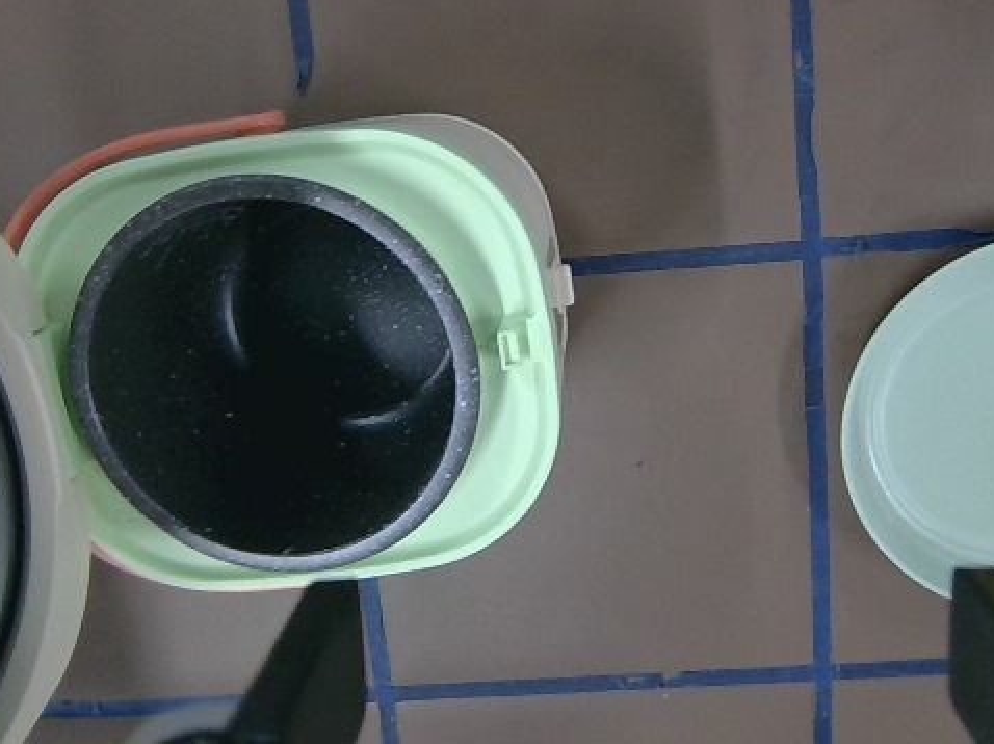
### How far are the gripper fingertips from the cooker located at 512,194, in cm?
20.7

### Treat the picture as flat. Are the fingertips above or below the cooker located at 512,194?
below

